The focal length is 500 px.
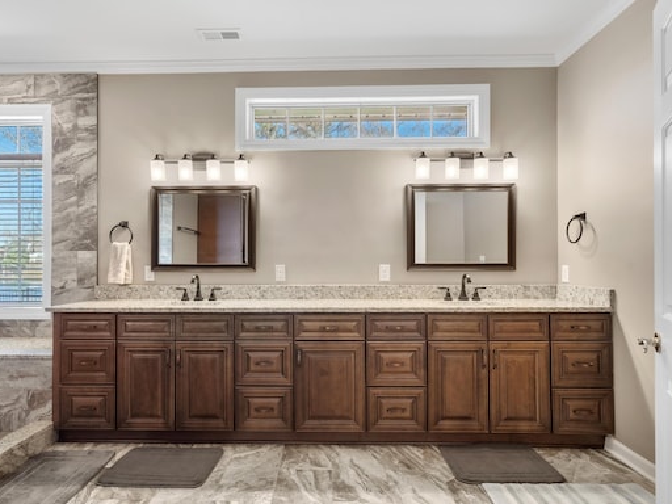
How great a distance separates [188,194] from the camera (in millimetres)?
3891

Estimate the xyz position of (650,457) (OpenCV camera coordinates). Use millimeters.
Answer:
(1758, 1151, 2865)

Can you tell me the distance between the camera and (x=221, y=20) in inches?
129

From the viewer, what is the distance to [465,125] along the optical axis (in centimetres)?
399

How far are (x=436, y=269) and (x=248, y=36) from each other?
2.18 m

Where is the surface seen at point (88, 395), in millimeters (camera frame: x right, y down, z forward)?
(-1645, 955, 3270)

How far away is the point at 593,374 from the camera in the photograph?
3281 mm

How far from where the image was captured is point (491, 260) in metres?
3.88

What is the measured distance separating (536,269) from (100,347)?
3.19m

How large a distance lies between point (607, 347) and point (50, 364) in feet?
12.1

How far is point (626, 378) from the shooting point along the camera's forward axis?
3125mm

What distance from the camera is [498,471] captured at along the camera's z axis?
289cm

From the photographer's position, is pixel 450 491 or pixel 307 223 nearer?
pixel 450 491

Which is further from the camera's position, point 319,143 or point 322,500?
point 319,143

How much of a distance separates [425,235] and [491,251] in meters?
0.51

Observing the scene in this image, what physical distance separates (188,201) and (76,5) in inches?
57.7

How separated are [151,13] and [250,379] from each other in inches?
95.7

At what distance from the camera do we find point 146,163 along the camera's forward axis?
3.92m

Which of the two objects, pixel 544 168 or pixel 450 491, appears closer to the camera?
pixel 450 491

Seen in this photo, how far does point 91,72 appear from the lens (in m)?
3.91

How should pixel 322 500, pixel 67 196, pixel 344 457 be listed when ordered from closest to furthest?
pixel 322 500 → pixel 344 457 → pixel 67 196

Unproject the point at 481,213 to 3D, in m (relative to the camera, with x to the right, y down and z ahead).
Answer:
(1.11, -0.30, 3.89)

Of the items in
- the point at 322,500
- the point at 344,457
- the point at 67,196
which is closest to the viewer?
the point at 322,500
